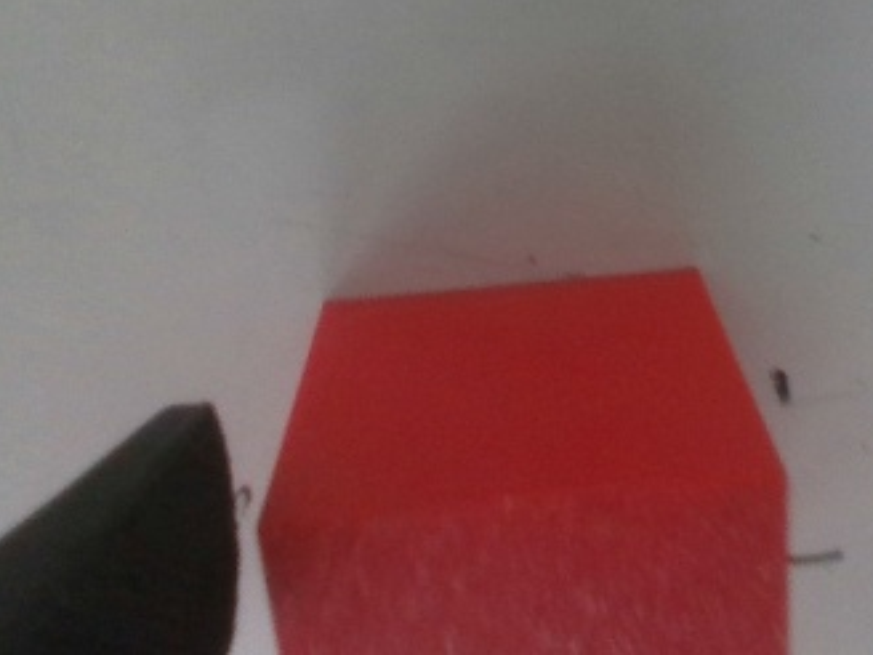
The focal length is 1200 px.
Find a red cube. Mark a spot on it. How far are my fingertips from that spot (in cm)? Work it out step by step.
Where the fingertips would meet: at (623, 471), depth: about 11.9 cm
Red cube: at (528, 496), depth: about 11.0 cm
Ahead = object depth - fingertip depth = 11.0 - 11.9 = -0.9 cm
Right of the fingertips: about -0.9 cm
Down from the fingertips: about 0.0 cm
Straight-line distance = sqrt(ahead^2 + right^2 + down^2) = sqrt((-0.9)^2 + (-0.9)^2 + 0.0^2) = 1.3 cm
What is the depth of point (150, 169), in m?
0.143
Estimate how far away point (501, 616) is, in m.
0.112
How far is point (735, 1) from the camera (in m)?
0.143
